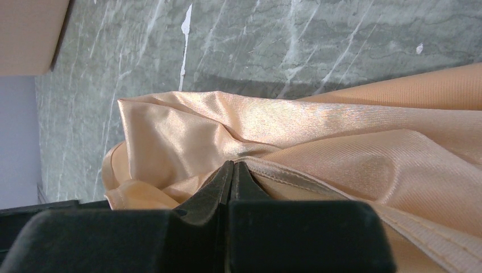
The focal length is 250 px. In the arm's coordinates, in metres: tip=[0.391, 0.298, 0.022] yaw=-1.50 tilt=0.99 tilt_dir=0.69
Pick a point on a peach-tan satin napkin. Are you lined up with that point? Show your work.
Peach-tan satin napkin: pixel (375, 143)
Going straight down, the gripper lands at: (249, 162)
Gap right in the image ≈ 0.075 m
Gap up in the image ≈ 0.020 m
Image right, in the arm's axes = (cos(yaw), sin(yaw)) = (cos(-1.50), sin(-1.50)) = (0.071, -0.997)
Image up, in the arm's axes = (-sin(yaw), cos(yaw)) = (0.997, 0.071)
Move = gap right * image right + gap up * image up = 0.075 * (0.071, -0.997) + 0.020 * (0.997, 0.071) = (0.025, -0.073) m
Target = tip + move = (0.391, 0.298) + (0.025, -0.073) = (0.416, 0.225) m
Distance to move = sqrt(0.025^2 + (-0.073)^2) = 0.077 m
Lined up (within 0.02 m)? 0.077 >= 0.02, so no
